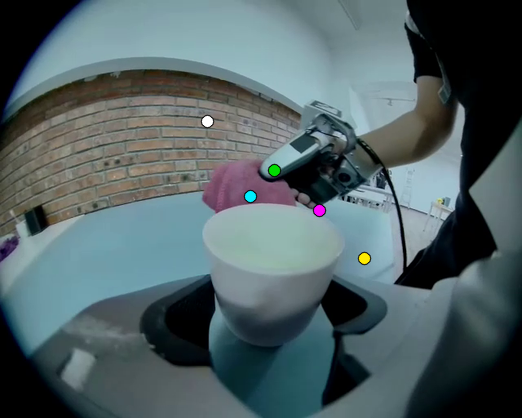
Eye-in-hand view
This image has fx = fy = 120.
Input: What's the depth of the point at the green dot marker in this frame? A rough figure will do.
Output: The z-distance from the camera to the point at the green dot marker is 126mm.
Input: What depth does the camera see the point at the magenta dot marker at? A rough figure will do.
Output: The distance from the camera to the point at the magenta dot marker is 399mm.
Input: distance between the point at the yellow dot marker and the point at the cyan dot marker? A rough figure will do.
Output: Measured point to point, the point at the yellow dot marker and the point at the cyan dot marker are 205mm apart.
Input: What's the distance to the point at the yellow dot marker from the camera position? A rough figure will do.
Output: In this image, the depth of the point at the yellow dot marker is roughly 162mm.
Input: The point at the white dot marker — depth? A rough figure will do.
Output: Judging by eye, the point at the white dot marker is 523mm from the camera.
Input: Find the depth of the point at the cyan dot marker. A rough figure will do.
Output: In this image, the depth of the point at the cyan dot marker is roughly 124mm.
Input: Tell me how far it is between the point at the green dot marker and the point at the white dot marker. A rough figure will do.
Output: Measured point to point, the point at the green dot marker and the point at the white dot marker are 665mm apart.
